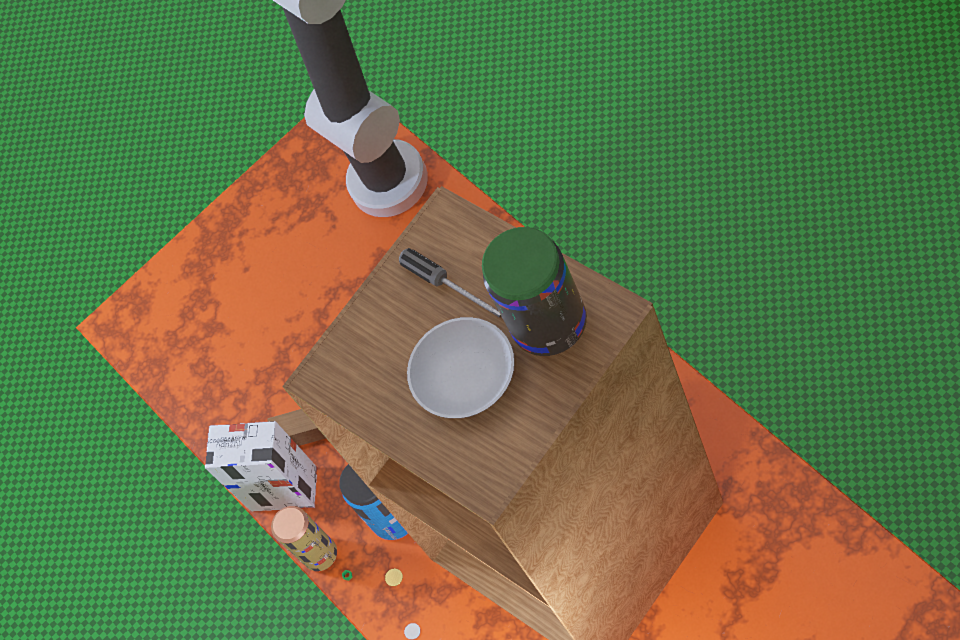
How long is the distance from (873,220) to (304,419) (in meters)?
1.348

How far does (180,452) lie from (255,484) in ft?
3.661

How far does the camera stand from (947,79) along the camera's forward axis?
3.452 meters

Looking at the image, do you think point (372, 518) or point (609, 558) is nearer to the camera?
point (609, 558)

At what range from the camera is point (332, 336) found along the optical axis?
1917 mm

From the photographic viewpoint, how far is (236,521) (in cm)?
341.2

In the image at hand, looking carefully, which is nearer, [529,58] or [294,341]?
[294,341]

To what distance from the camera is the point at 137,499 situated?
3.488 m

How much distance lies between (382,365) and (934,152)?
1.839 metres

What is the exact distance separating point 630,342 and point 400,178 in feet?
3.016

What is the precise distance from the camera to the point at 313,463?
99.41 inches

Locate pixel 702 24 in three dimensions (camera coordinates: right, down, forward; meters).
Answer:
(0.467, -0.620, 3.652)

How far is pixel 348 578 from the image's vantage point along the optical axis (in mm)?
2446

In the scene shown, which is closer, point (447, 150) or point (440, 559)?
point (440, 559)

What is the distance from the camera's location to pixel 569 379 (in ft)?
5.982

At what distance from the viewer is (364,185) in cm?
269.5

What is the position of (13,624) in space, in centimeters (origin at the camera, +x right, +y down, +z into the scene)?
(-92.0, 60.0, 343.4)
